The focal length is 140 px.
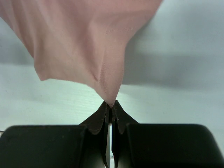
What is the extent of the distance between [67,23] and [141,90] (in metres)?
0.126

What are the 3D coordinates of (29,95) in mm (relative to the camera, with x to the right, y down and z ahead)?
(-147, 22, 247)

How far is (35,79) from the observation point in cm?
22.5

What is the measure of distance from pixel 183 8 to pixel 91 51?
0.110m

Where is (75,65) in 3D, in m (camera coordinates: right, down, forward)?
(-0.049, -0.025, 0.190)

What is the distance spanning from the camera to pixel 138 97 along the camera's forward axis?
7.57 inches

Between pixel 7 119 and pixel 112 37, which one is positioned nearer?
pixel 112 37

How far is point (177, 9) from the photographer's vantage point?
135mm

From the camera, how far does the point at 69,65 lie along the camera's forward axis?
19.4cm

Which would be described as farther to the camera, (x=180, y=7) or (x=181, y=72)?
(x=181, y=72)

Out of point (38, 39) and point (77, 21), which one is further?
point (38, 39)

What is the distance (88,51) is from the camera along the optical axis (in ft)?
0.582

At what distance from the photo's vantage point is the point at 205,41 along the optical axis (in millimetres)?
142

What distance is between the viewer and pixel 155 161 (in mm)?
29

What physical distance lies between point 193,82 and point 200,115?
5.1cm

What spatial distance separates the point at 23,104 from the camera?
10.39 inches

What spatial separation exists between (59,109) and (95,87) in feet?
0.303

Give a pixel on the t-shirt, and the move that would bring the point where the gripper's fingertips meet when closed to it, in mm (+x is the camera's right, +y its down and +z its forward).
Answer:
[80, 42], offset (-38, -73, 25)
